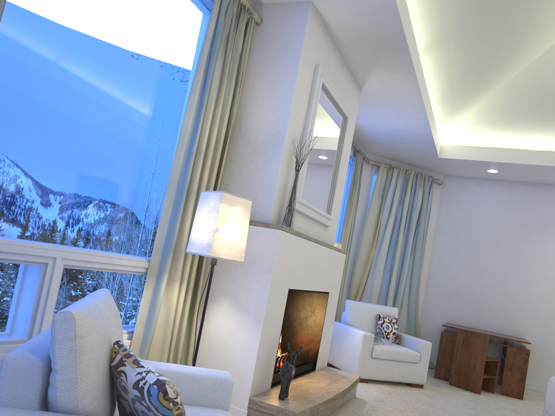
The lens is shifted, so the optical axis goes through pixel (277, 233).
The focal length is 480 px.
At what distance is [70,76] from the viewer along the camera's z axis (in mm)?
1945

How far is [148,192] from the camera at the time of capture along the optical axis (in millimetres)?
2481

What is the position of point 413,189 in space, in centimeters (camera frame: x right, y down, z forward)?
(173, -56, 611)

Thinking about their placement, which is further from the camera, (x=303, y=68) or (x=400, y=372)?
(x=400, y=372)

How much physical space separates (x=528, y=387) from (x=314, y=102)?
4611 mm

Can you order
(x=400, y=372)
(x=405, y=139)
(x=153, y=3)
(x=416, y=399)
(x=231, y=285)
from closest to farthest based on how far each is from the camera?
(x=153, y=3), (x=231, y=285), (x=416, y=399), (x=400, y=372), (x=405, y=139)

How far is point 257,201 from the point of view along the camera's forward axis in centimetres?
283

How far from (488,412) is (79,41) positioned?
4.13 metres

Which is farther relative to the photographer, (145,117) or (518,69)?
(518,69)

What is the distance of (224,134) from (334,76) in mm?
1136

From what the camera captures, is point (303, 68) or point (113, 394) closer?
point (113, 394)

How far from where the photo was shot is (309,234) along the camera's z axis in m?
3.43

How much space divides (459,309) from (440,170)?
5.87 ft

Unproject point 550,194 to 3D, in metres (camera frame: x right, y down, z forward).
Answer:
(3.33, -0.48, 5.86)

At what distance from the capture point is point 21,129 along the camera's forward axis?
178cm

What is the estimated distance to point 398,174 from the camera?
6.03 meters

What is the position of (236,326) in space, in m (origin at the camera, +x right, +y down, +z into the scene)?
(-0.23, 0.53, 2.71)

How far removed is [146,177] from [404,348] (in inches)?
125

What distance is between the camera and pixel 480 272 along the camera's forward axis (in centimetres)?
605

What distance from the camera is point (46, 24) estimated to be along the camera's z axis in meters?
1.82

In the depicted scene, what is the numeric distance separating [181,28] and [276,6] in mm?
727

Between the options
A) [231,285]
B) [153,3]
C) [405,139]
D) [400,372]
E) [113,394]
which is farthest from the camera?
[405,139]

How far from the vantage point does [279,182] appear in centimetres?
283
